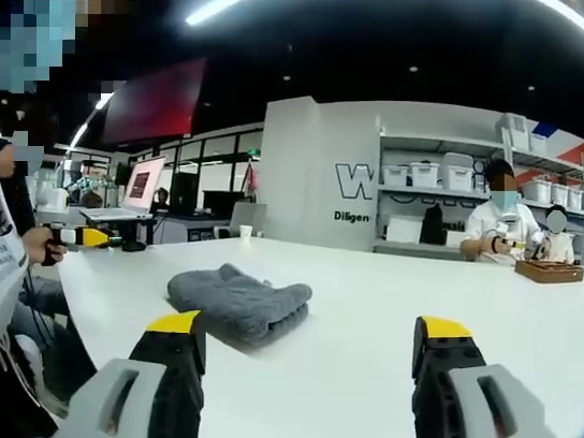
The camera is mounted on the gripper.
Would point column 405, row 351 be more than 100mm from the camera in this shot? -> yes
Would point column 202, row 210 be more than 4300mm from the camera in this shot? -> no
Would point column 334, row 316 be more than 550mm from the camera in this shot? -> no
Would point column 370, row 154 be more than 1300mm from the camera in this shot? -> yes
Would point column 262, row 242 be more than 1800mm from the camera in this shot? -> no
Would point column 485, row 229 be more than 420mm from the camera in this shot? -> yes
